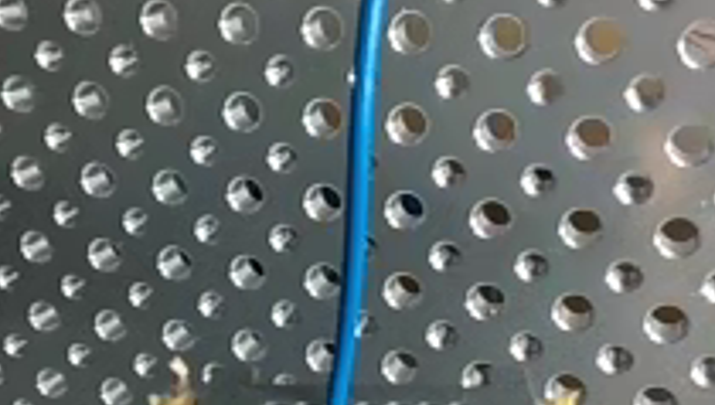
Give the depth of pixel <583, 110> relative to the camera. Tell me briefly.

The camera sees pixel <583, 110> at a depth of 22.1 centimetres.

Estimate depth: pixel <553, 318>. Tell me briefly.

From where the picture was taken, pixel <553, 318> is about 23.5 centimetres away.

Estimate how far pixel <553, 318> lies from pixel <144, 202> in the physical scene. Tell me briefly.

From pixel <144, 202> to pixel <553, 318> it is 10.5 centimetres.

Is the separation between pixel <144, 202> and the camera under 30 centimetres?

Yes.

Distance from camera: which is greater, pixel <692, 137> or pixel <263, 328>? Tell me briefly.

Between pixel <692, 137> and pixel <263, 328>, the one lying at greater depth is pixel <263, 328>.

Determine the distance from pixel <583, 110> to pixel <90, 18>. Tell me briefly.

A straight line from pixel <583, 110> to pixel <90, 18> would be 11.9 centimetres long.

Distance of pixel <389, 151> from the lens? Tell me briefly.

From the viewpoint of this photo, pixel <389, 151> is 23.5 centimetres away.

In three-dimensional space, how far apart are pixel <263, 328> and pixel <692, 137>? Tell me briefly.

The straight-line distance between pixel <263, 328> and pixel <692, 137> is 11.2 centimetres.

